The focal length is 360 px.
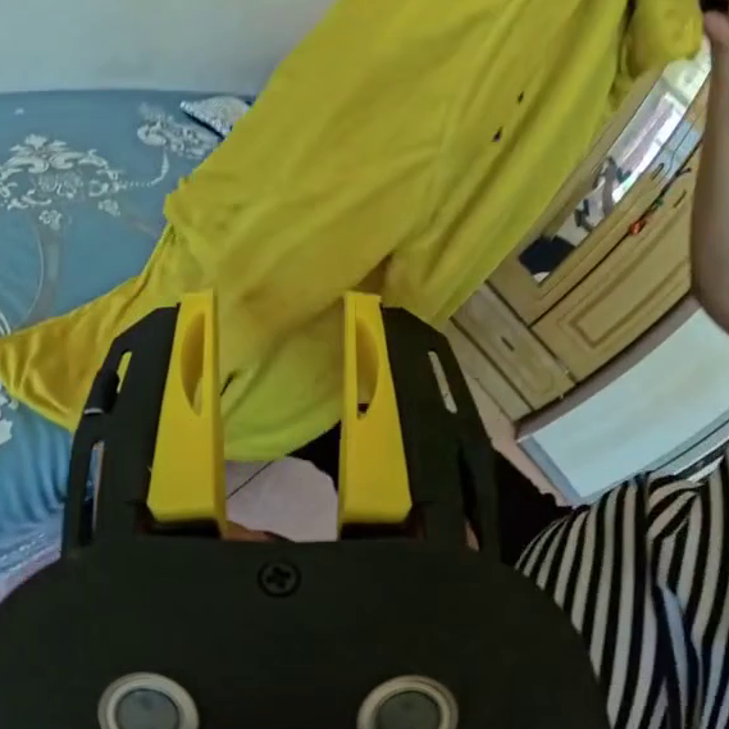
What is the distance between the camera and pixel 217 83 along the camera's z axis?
3.862 ft

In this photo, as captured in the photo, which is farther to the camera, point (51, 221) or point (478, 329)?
point (478, 329)

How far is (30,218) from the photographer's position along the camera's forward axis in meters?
0.456

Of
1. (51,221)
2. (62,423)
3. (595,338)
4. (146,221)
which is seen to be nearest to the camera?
(62,423)

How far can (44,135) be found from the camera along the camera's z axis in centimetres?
55.5

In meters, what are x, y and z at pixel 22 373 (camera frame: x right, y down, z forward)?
(-0.442, 0.032, 0.332)

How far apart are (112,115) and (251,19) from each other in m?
0.797

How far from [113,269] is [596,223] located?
1.962 metres

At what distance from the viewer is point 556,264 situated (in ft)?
5.525

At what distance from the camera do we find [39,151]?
0.527 metres

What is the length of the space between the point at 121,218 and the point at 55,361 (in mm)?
412

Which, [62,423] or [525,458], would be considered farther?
[525,458]

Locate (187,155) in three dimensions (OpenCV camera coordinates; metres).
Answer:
(-0.516, -0.627, 0.867)

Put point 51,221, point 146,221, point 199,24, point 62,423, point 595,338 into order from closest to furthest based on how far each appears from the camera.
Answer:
1. point 62,423
2. point 51,221
3. point 146,221
4. point 199,24
5. point 595,338

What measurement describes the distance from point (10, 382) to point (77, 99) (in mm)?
1100

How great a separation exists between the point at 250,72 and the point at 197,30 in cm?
39.0

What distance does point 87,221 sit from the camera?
1.791ft

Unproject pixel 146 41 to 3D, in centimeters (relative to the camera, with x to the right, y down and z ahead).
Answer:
(-73.0, -115.7, 77.6)

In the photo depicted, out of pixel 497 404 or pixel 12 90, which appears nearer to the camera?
pixel 12 90

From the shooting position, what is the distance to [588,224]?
1.544m

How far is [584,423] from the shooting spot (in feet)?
6.192

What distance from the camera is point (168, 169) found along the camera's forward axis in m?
0.785

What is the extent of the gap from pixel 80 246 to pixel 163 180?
1.193ft
